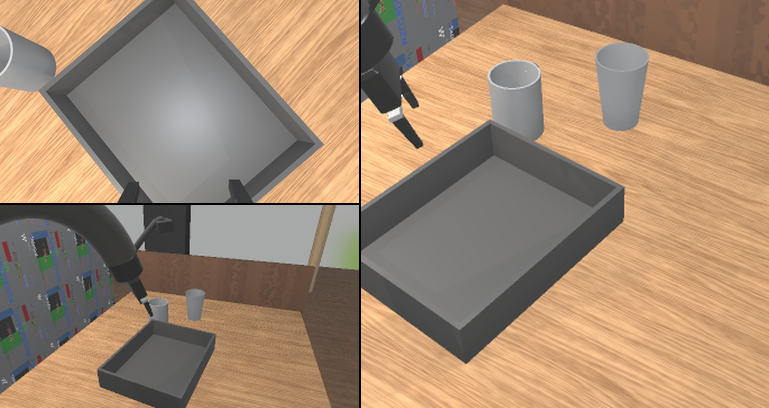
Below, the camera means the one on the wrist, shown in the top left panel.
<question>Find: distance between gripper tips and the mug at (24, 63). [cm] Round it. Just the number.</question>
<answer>28</answer>
